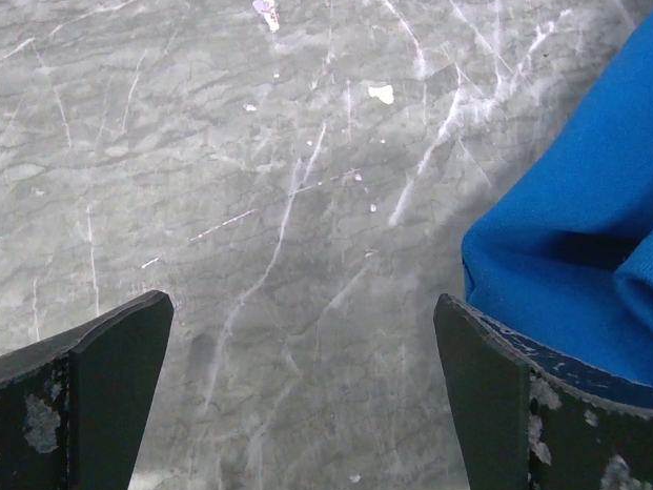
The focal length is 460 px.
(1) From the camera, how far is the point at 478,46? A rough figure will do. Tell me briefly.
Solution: From where the picture was taken, the point at 478,46 is about 23 cm away.
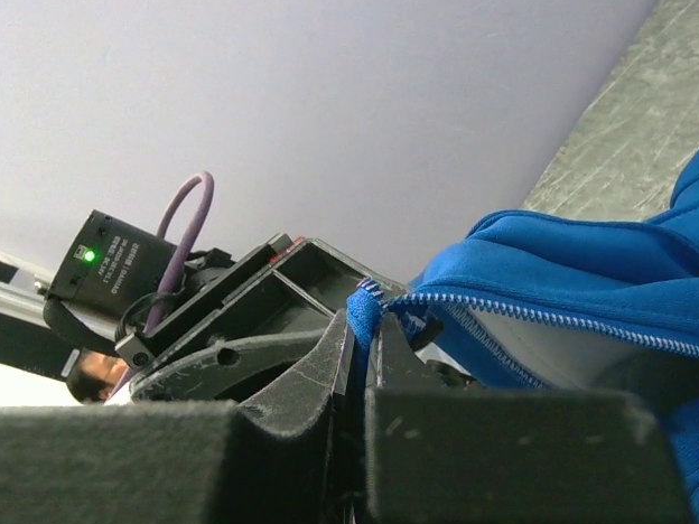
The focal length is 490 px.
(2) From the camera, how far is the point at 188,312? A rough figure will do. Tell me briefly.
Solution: From where the picture was taken, the point at 188,312 is about 23 cm away.
